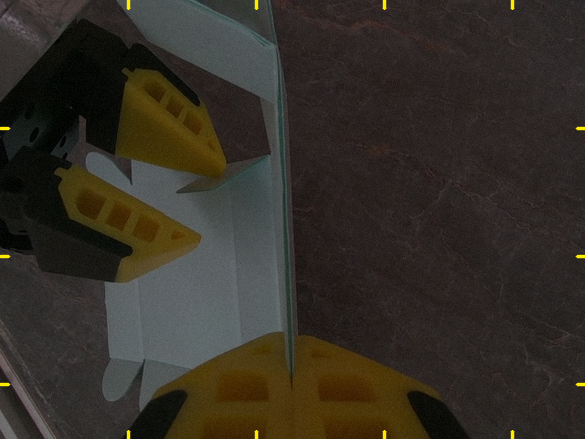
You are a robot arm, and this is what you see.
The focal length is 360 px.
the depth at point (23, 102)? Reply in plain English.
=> Maybe 12.9 centimetres.
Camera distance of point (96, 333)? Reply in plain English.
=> Looks like 30.6 centimetres.
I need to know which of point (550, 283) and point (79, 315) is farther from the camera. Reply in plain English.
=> Point (79, 315) is farther.
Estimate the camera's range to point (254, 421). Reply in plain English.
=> It's about 5.8 centimetres away.
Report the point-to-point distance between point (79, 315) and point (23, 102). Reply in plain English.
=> Looks like 24.0 centimetres.
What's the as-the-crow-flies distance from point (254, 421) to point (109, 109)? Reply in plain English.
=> They're about 16.4 centimetres apart.
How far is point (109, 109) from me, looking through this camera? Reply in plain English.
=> The depth is 17.1 centimetres.
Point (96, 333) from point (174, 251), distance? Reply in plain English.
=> Approximately 20.9 centimetres.
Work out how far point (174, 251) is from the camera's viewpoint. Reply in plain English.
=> Roughly 15.7 centimetres.
